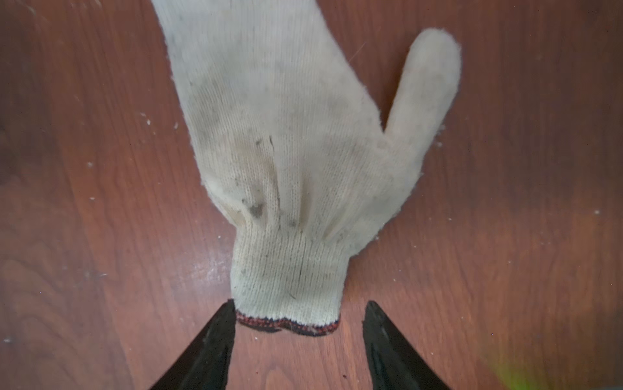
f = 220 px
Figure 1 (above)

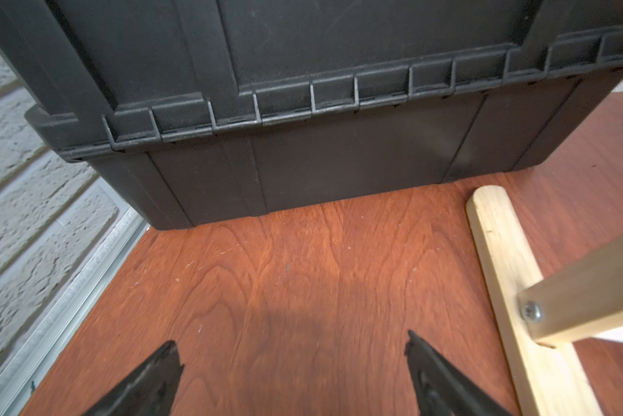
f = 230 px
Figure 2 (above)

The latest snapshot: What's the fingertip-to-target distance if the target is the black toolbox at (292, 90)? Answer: 12.1 cm
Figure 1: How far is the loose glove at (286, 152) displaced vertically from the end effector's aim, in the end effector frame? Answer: 5.6 cm up
